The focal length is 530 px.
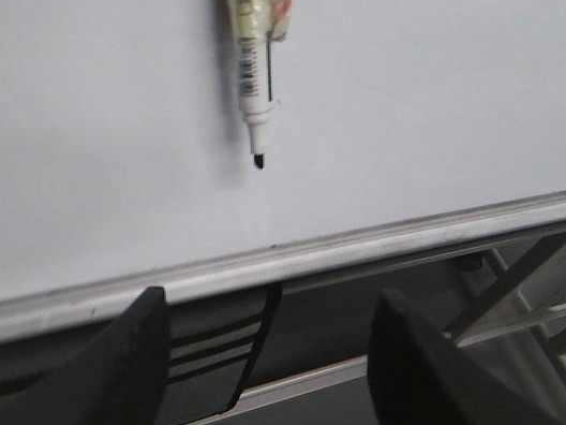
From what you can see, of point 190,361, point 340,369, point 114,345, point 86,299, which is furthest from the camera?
point 340,369

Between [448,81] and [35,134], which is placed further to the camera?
[448,81]

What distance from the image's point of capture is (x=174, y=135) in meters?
0.231

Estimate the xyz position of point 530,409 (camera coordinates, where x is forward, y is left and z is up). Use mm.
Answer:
(75, -34, -27)

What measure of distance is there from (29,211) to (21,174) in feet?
0.055

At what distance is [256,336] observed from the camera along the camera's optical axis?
43.8cm

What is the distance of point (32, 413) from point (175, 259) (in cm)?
18.8

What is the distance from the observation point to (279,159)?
25.6 centimetres

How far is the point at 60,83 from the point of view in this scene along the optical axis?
20.5 centimetres

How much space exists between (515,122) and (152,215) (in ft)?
0.682

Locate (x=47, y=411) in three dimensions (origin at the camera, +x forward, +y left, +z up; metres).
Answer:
(0.069, 0.030, -0.025)

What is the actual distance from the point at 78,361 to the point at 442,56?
239 millimetres

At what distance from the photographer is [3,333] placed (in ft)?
0.765

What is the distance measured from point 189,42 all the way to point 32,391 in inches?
6.79

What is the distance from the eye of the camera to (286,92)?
0.243 meters

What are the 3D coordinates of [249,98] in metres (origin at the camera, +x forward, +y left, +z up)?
(0.215, 0.014, 0.047)

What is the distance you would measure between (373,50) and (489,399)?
0.666ft

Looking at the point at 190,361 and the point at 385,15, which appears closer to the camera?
the point at 385,15

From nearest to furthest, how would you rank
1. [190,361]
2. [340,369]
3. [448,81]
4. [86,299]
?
[86,299] < [448,81] < [190,361] < [340,369]

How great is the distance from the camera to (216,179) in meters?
0.247

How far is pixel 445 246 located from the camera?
1.061ft

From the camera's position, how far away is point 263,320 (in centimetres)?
41.7

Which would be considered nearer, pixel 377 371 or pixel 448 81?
pixel 377 371
